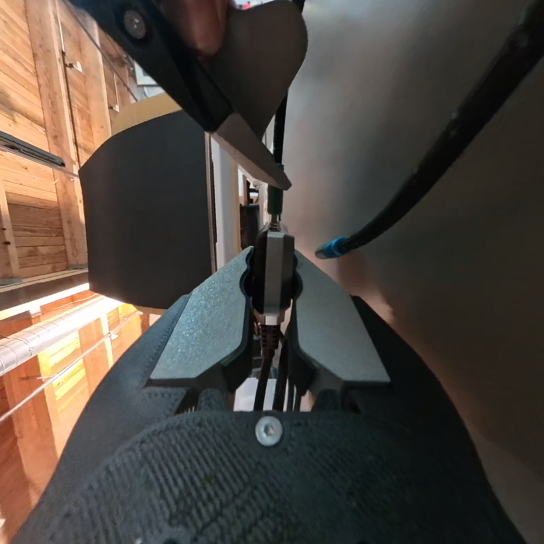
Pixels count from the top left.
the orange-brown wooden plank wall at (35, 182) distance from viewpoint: 3.09 metres
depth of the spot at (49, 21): 3.17 metres
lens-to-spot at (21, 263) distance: 2.83 metres
